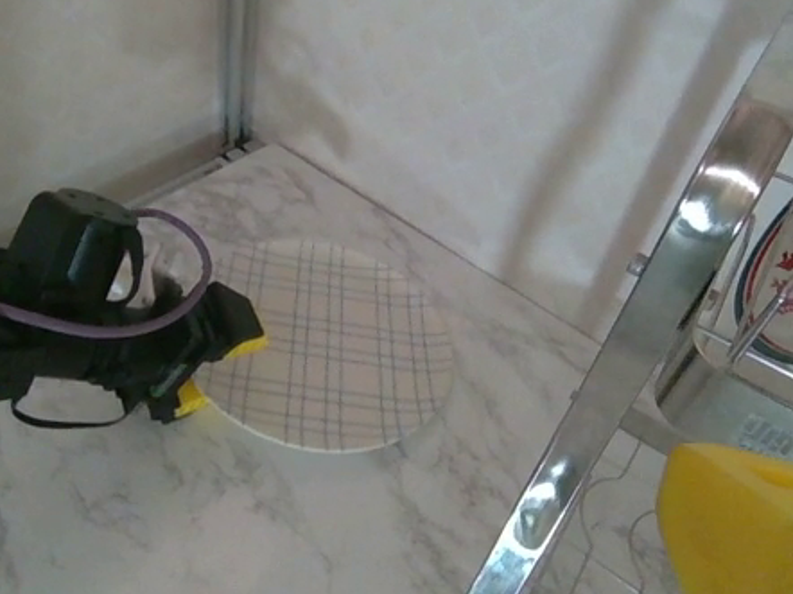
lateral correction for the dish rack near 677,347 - Right
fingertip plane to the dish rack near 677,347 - 119 mm
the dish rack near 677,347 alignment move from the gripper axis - Right by 118 mm, then down by 65 mm
